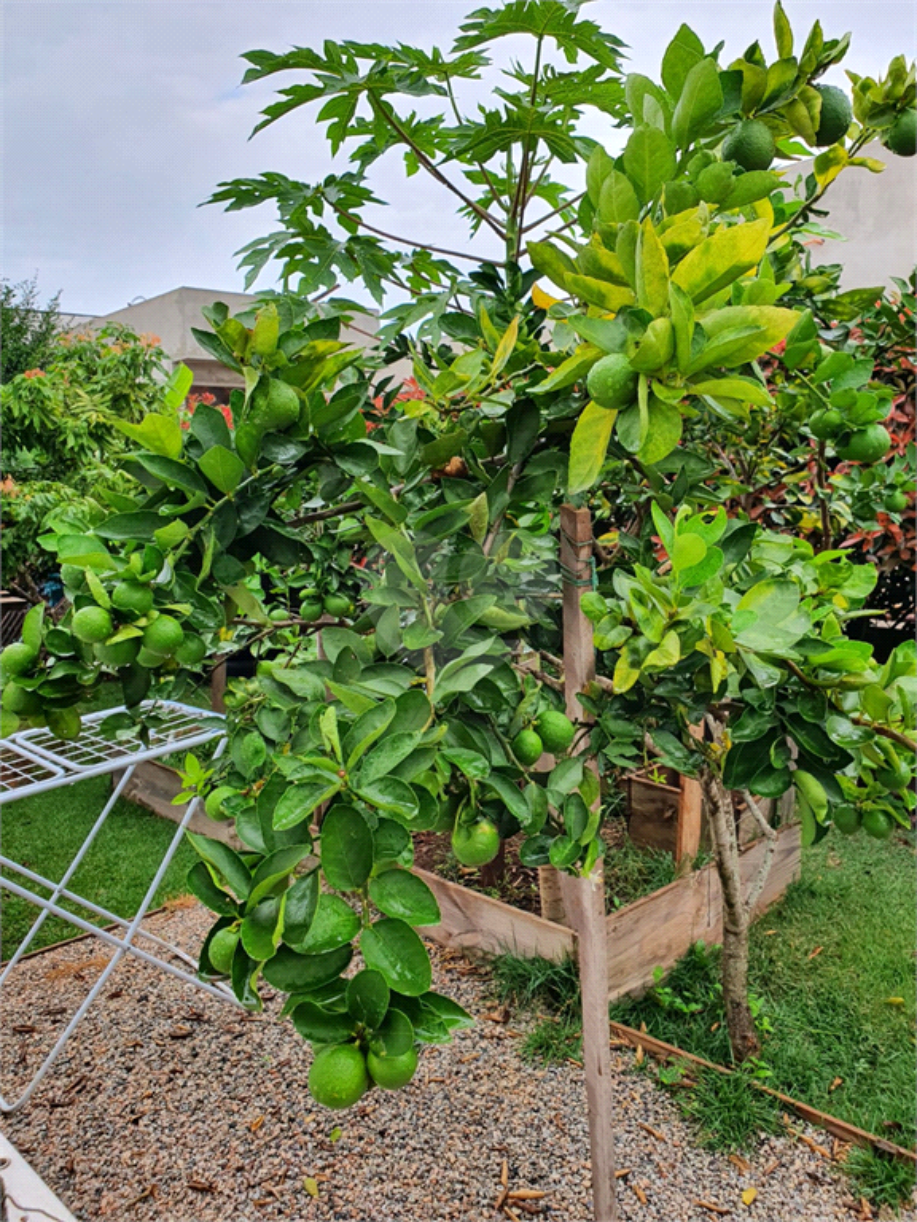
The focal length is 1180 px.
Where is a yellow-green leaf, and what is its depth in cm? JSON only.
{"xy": [721, 258], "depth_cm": 121.0}
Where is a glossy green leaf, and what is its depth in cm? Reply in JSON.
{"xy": [589, 446], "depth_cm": 128.8}
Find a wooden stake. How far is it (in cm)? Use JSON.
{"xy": [591, 887], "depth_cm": 177.3}
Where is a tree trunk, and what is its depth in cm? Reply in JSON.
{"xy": [729, 918], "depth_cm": 259.6}
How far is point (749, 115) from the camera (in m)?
1.443
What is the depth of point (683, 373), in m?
1.201
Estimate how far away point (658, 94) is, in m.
1.355
